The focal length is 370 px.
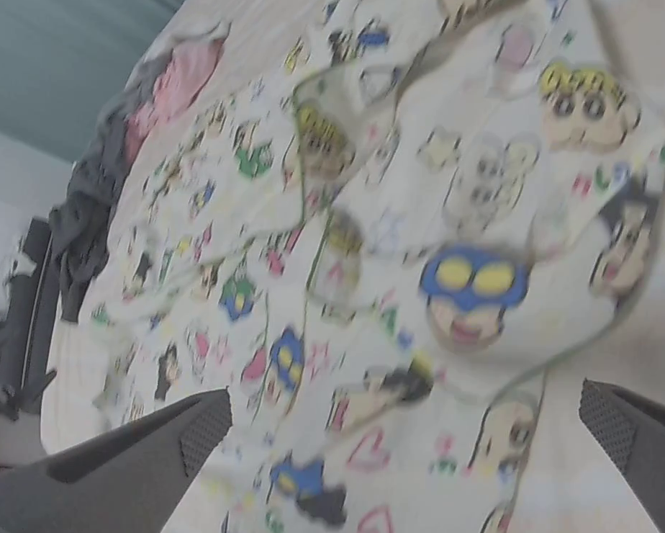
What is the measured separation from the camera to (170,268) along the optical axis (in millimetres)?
399

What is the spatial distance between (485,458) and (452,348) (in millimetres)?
49

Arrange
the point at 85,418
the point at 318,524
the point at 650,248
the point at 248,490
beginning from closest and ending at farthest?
the point at 650,248 → the point at 318,524 → the point at 248,490 → the point at 85,418

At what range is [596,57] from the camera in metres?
0.122

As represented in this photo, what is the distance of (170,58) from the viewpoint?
1.797 feet

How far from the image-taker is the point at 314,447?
0.659 feet

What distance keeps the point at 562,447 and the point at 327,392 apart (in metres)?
0.119

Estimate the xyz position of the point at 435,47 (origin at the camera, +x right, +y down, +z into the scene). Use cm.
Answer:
(5.7, -12.6, 18.6)

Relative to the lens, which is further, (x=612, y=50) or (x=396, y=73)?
(x=396, y=73)

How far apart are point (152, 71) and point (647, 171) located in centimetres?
67.2

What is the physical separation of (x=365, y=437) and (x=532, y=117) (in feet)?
0.570

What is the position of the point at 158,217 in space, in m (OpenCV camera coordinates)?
(-0.233, -0.060, 0.480)

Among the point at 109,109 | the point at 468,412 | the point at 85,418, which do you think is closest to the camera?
the point at 468,412

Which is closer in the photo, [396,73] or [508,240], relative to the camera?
[508,240]

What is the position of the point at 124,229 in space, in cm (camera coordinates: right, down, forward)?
(-37.2, -5.5, 62.9)

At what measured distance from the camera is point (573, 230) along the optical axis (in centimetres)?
13.2

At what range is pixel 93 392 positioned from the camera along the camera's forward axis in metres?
0.553

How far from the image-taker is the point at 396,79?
0.648ft

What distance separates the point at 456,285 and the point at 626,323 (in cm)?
6.8

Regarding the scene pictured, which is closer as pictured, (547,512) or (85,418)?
(547,512)

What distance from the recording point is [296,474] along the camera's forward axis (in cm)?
20.6

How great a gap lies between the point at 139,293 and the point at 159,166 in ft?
0.709

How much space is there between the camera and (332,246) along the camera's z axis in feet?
0.744
